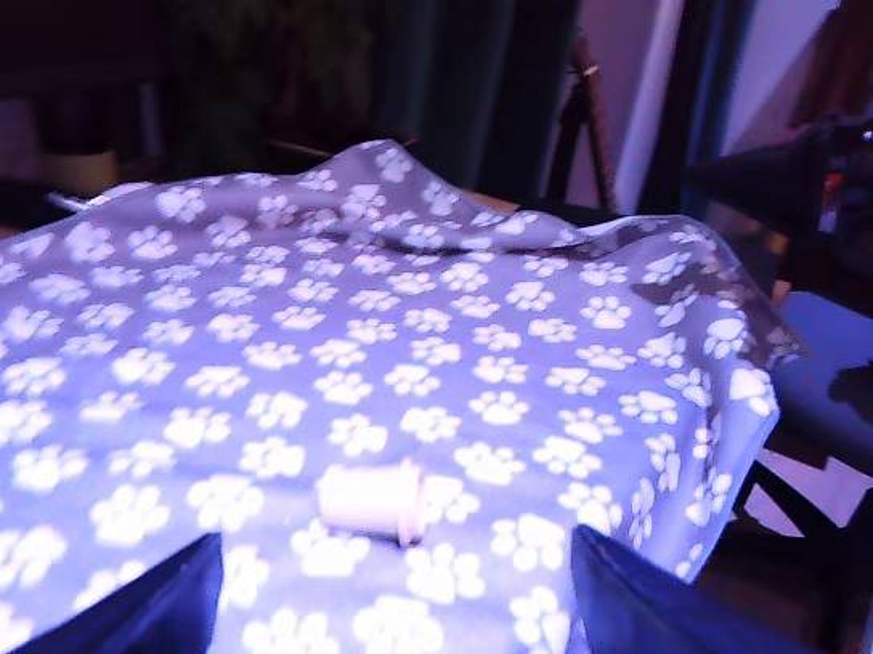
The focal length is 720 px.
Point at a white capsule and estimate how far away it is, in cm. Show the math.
Location: (371, 502)
Edges: (320, 504), (422, 504)
Apparent size = 422 − 320 = 102 px
True size ≈ 4.6 cm
Depth = focal length × true size / apparent size = 720 × 4.6 / 102 = 32.5 cm
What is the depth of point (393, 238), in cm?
58.7
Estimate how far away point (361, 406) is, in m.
0.404
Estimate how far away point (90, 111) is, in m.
0.620
